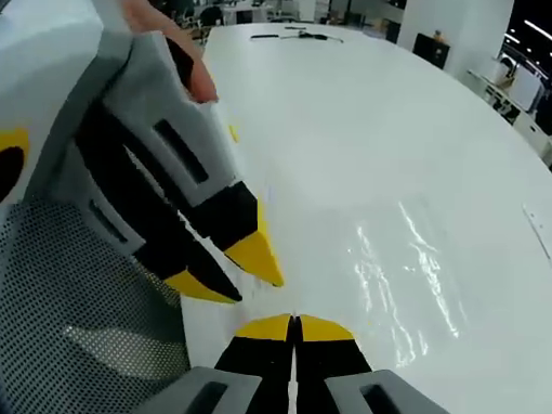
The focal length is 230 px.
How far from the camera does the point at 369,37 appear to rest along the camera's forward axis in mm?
1076

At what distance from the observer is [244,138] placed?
31.2cm

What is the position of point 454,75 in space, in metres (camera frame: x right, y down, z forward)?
(1.699, -1.286, 1.423)

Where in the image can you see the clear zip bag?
(411, 273)

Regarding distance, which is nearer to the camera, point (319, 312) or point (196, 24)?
point (319, 312)

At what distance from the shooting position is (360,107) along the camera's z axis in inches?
15.36

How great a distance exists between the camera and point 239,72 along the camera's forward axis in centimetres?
48.5

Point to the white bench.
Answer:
(379, 112)

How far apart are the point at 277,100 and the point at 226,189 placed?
0.351 metres

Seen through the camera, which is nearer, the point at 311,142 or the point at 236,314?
the point at 236,314

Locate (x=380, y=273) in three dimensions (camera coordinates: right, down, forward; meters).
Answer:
(0.099, 0.064, 0.195)

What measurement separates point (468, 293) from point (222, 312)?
0.258 m

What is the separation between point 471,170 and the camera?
0.302m

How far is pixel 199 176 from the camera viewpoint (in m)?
0.086

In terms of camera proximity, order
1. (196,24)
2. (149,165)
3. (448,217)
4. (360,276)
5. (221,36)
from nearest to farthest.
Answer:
(149,165) → (360,276) → (448,217) → (221,36) → (196,24)

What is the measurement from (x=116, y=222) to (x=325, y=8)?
559.8cm

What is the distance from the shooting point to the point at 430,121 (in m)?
0.394

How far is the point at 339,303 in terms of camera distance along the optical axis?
17.9 cm

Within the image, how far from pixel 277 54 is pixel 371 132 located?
46.1 centimetres
